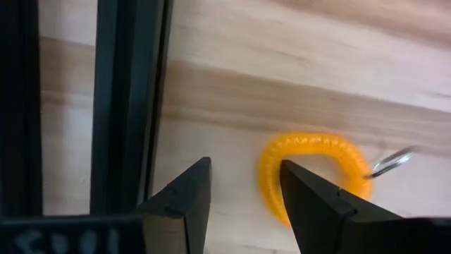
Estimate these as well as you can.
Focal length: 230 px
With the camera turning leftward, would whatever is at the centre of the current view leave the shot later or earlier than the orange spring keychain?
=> later
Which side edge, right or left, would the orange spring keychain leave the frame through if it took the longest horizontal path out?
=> left
